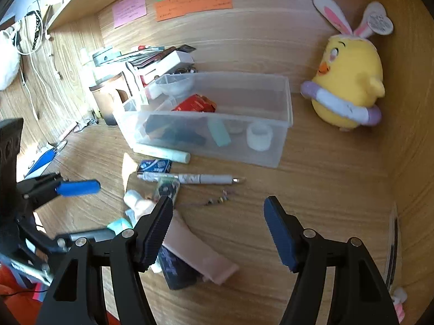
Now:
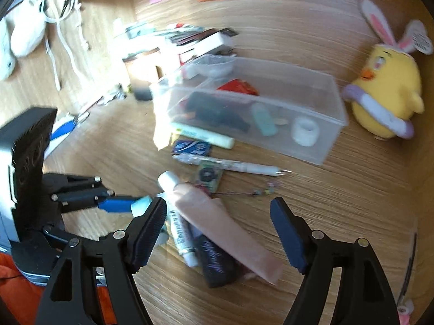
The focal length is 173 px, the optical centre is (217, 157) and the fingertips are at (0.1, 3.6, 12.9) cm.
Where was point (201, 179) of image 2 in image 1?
[160, 194]
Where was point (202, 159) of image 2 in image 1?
[161, 175]
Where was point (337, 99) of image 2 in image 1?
[285, 100]
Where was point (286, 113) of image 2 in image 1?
[239, 122]
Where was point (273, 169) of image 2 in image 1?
[228, 177]
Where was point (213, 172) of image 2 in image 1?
[171, 187]
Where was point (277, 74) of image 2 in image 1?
[232, 84]
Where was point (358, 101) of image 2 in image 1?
[314, 97]
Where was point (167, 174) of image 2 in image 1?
[131, 192]
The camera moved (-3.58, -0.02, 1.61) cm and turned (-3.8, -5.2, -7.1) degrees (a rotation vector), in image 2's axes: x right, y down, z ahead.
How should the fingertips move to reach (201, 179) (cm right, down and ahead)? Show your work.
In image 1: (160, 194)
Lens distortion: too large to triangulate
Depth by eye ≈ 18.4 cm
Right of the camera = (x - centre x) * depth / focal length = (201 - 217) * 18.4 / 173 = -1.7 cm
Down from the camera = (y - centre y) * depth / focal length = (179 - 157) * 18.4 / 173 = 2.3 cm
From the fingertips = (right, down, depth) - fingertips = (-1.7, 2.3, 18.4) - (0.1, 3.6, 12.9) = (-1.8, -1.3, 5.5) cm
Between the fingers? no
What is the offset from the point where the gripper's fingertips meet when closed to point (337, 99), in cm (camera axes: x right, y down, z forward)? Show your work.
In image 1: (285, 100)
Lens distortion: too large to triangulate
Depth by eye ≈ 17.3 cm
Right of the camera ≈ 15.4 cm
Down from the camera ≈ -7.5 cm
From the fingertips = (right, down, depth) - fingertips = (15.4, -7.5, 17.3) - (0.1, 3.6, 12.9) = (15.3, -11.1, 4.4) cm
Between the fingers? no
